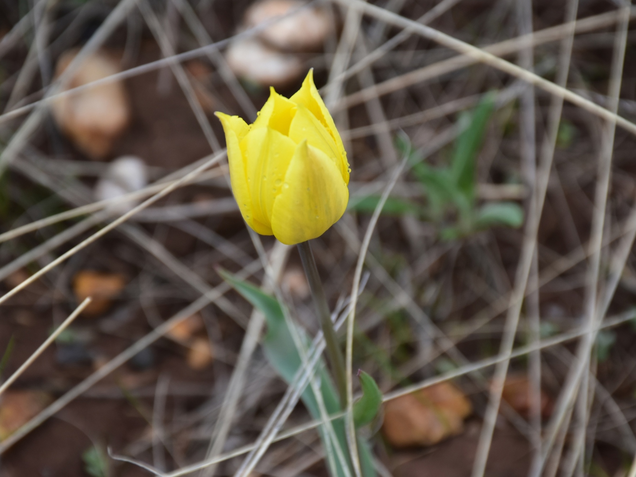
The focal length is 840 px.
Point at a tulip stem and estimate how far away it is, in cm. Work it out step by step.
Pixel: (325, 319)
Opposite edges: (303, 242), (346, 405)
Size in pixels = sqrt((346 - 303)^2 + (405 - 242)^2) = 169 px
Actual size ≈ 4.0 cm
Depth = focal length * actual size / size in pixels = 840 * 4.0 / 169 = 19.9 cm
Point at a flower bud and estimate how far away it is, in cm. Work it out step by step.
Pixel: (289, 166)
Opposite edges: (273, 89), (296, 242)
Size in pixels = sqrt((296 - 273)^2 + (242 - 89)^2) = 155 px
Actual size ≈ 3.2 cm
Depth = focal length * actual size / size in pixels = 840 * 3.2 / 155 = 17.3 cm
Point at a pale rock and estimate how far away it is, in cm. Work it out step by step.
Pixel: (92, 104)
Opposite edges: (88, 56), (96, 158)
Size in pixels = sqrt((96 - 88)^2 + (158 - 56)^2) = 102 px
Actual size ≈ 4.0 cm
Depth = focal length * actual size / size in pixels = 840 * 4.0 / 102 = 32.9 cm
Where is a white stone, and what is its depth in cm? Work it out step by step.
Pixel: (292, 25)
Opposite edges: (246, 10), (334, 32)
Size in pixels = sqrt((334 - 246)^2 + (32 - 10)^2) = 91 px
Actual size ≈ 3.6 cm
Depth = focal length * actual size / size in pixels = 840 * 3.6 / 91 = 33.2 cm
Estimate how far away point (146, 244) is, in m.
0.302
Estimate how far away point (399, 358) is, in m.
0.280
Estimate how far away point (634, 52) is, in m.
0.321
